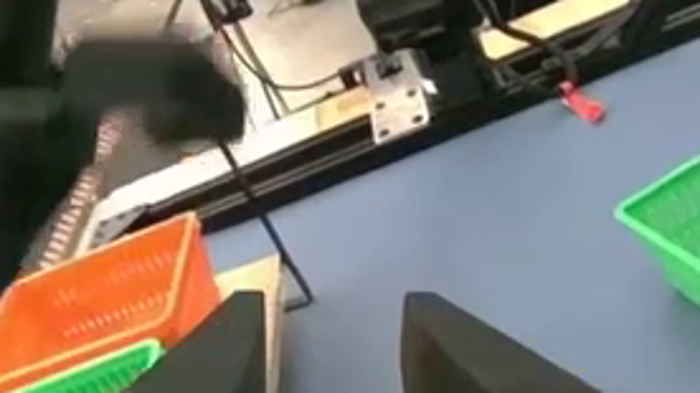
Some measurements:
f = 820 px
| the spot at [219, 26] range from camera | 1140 millimeters |
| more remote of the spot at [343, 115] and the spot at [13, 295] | the spot at [343, 115] |
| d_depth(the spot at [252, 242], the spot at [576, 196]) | 123 millimeters |
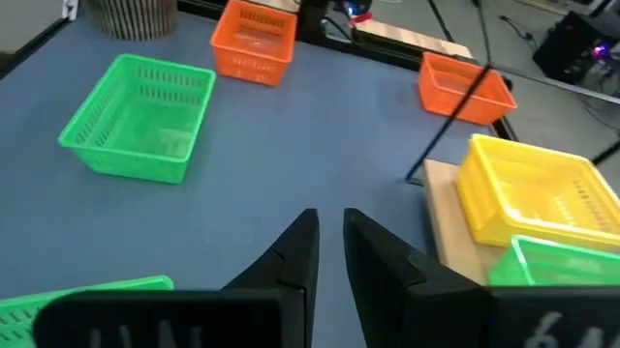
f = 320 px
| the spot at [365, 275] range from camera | 81 millimeters |
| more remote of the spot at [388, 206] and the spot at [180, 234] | the spot at [388, 206] |
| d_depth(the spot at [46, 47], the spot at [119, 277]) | 156 millimeters |
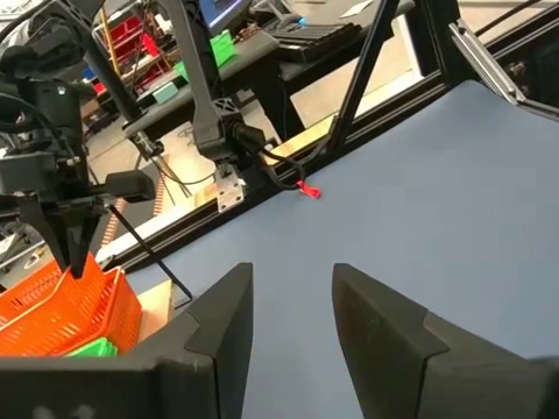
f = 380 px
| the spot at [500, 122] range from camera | 498 millimeters |
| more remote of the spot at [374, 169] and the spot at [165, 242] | the spot at [165, 242] |
